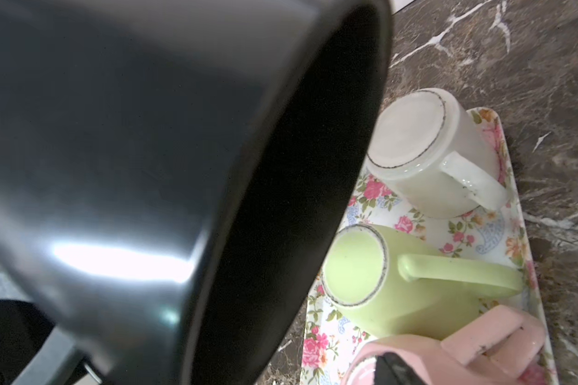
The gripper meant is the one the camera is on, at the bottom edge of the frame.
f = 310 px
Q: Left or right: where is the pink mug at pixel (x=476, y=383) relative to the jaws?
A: Right
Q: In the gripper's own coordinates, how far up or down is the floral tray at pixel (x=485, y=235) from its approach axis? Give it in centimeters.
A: Down by 5.4 cm
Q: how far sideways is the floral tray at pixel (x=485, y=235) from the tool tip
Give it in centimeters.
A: Right by 18.3 cm
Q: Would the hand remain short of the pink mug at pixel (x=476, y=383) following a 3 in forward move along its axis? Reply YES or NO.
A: NO
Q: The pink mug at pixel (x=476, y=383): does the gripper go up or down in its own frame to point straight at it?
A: Down
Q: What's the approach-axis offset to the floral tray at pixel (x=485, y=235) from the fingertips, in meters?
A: 0.153 m
